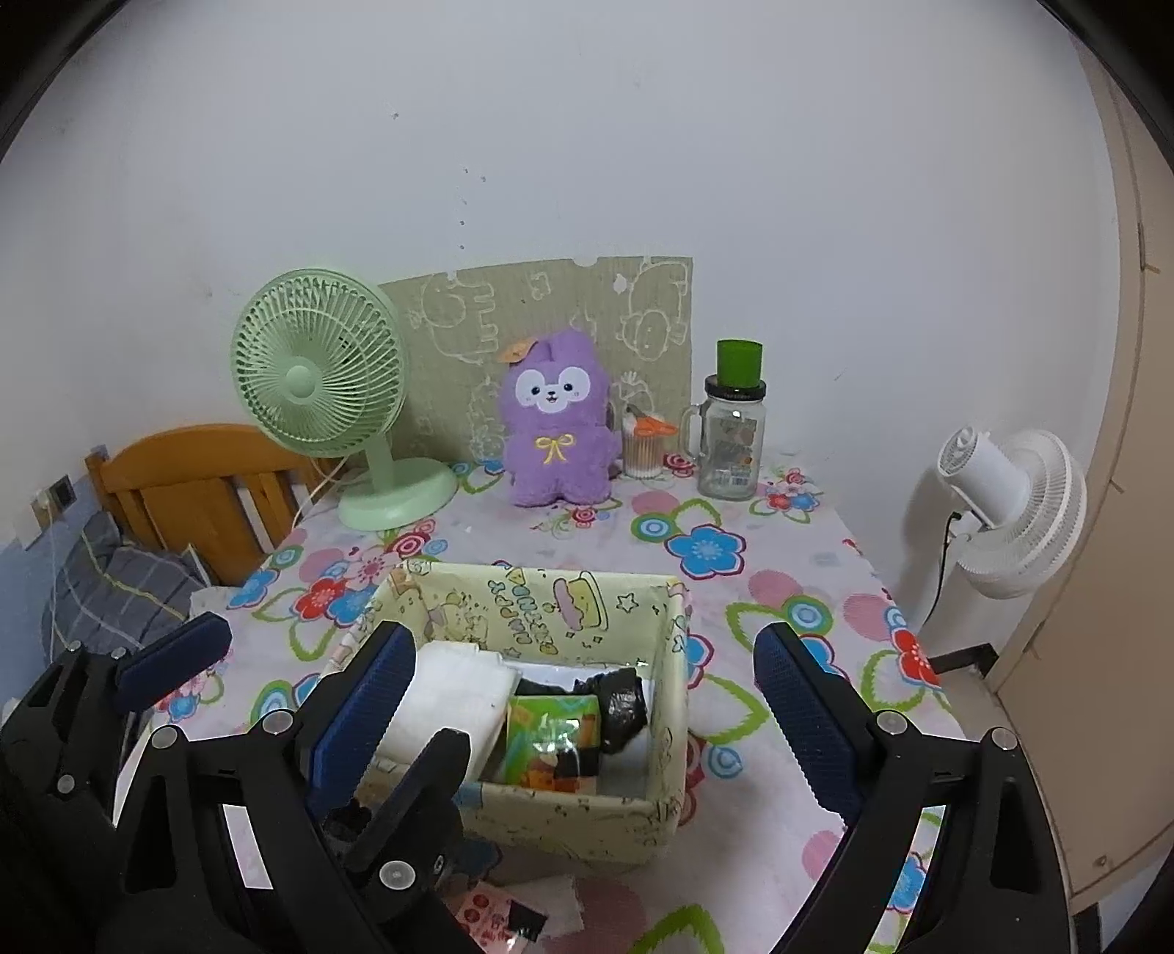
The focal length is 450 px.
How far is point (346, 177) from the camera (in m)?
0.45
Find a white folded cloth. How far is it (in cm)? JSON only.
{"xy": [448, 698], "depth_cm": 24.0}
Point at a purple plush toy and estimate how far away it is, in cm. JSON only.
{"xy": [558, 426], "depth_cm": 51.2}
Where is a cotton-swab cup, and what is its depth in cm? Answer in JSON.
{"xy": [643, 448], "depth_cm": 56.2}
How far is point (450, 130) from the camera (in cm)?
42.3
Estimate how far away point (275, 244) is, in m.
0.49
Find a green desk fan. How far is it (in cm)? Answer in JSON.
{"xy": [323, 382], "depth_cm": 38.0}
